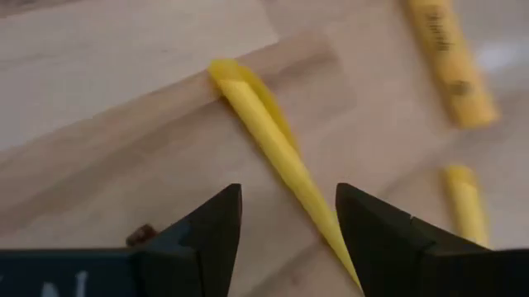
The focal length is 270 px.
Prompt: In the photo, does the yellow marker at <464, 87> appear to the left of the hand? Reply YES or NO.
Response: NO

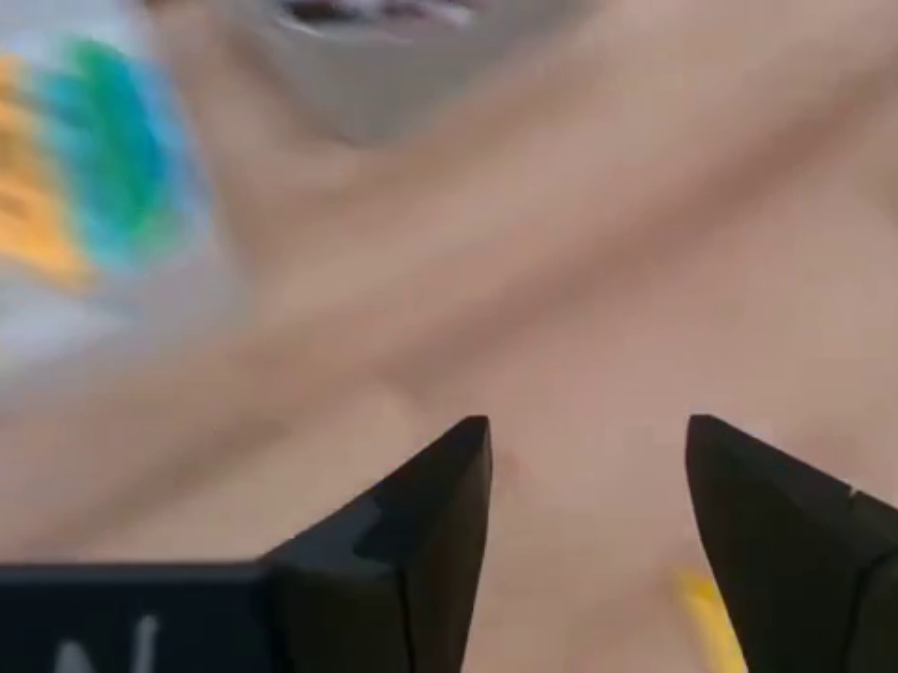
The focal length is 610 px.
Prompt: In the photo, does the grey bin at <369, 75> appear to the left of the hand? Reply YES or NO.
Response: YES

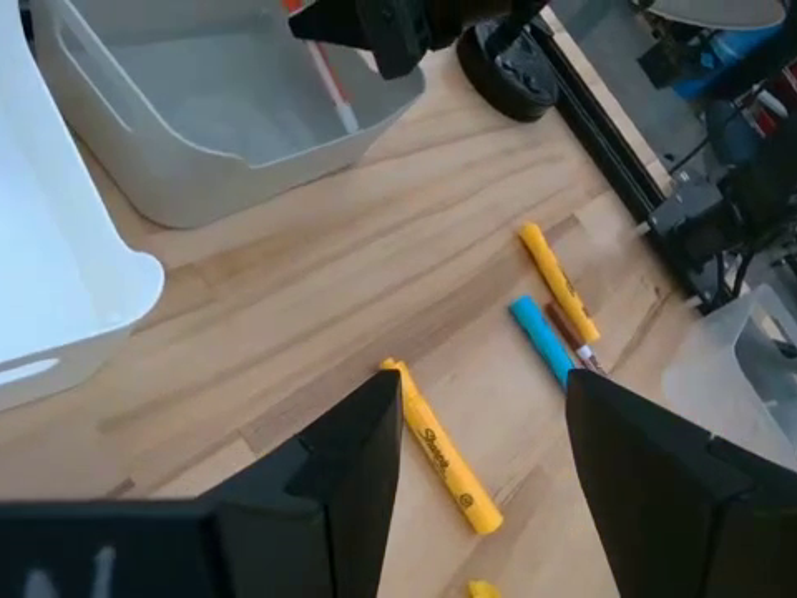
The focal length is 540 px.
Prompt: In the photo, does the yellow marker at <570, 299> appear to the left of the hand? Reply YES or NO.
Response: NO

